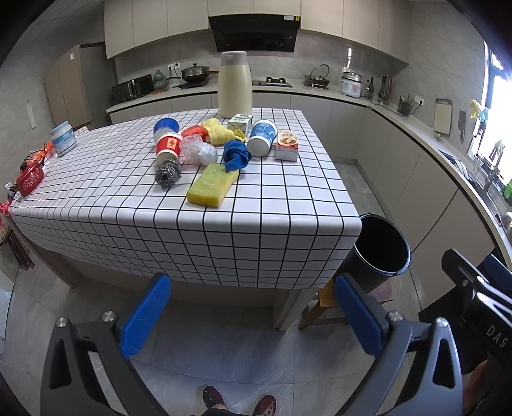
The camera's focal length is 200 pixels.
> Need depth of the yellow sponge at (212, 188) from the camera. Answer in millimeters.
It's roughly 326 millimeters from the lens.
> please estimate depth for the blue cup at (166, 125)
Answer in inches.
I'd say 18 inches.
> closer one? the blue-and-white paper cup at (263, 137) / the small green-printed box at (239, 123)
The blue-and-white paper cup is the nearer one.
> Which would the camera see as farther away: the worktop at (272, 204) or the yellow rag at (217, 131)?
The yellow rag sits farther back.
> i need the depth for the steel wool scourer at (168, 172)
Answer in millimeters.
Roughly 348 millimeters.
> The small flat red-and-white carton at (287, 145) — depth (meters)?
Roughly 0.43 meters from the viewpoint.
